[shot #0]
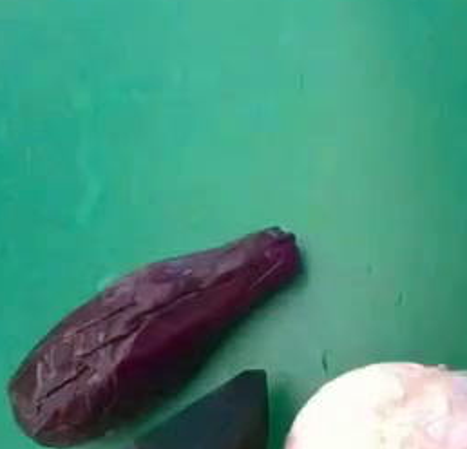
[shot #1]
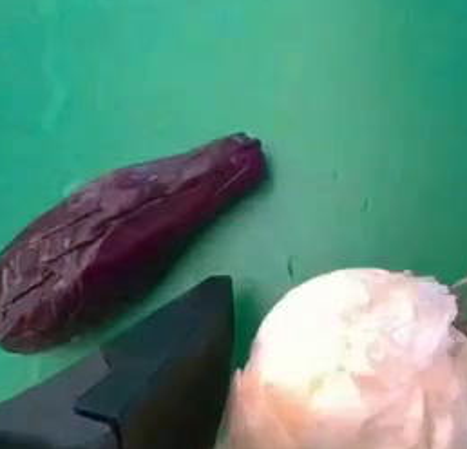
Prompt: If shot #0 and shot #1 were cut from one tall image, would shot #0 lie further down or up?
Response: up

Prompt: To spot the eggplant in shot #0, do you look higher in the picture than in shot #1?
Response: no

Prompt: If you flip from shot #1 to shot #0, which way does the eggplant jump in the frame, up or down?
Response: down

